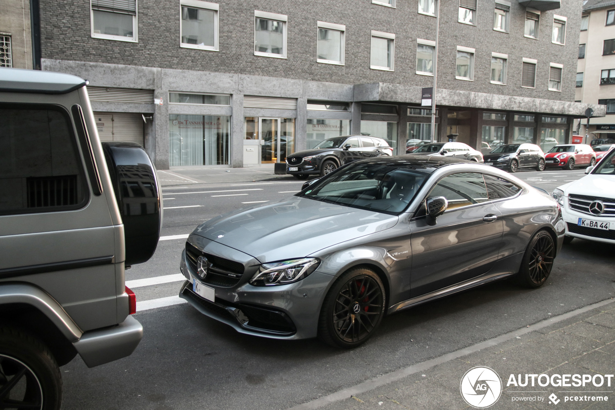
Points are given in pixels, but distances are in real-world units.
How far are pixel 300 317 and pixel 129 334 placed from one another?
50.8 inches

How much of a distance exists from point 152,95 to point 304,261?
19.0 metres

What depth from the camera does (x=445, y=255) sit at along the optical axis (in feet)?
15.3

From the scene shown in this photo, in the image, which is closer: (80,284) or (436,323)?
(80,284)

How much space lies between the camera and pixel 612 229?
6.90 metres

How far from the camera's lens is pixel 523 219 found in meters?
5.48

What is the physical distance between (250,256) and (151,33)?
750 inches

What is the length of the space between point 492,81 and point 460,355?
32.5m

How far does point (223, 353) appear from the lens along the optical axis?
3969mm

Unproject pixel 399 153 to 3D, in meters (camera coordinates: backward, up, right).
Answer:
(-29.89, 3.01, 5.45)

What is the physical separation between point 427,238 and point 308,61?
21.6m

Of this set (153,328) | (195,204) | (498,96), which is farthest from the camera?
(498,96)

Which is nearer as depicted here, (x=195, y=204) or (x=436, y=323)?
(x=436, y=323)

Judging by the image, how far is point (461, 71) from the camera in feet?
103

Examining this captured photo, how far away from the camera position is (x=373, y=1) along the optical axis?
26672 mm

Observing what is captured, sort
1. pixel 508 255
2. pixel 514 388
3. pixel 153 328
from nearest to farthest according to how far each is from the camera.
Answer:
pixel 514 388 → pixel 153 328 → pixel 508 255

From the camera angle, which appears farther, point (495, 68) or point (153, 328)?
point (495, 68)

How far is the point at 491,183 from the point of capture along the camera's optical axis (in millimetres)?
5488

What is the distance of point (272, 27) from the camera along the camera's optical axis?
2359 centimetres

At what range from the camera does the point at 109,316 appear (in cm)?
289

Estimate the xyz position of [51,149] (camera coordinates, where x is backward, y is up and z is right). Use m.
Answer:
(-2.69, 0.30, -1.35)

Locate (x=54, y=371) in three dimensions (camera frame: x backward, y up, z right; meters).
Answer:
(-2.64, -0.87, -1.32)

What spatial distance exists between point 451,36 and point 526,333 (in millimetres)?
29048
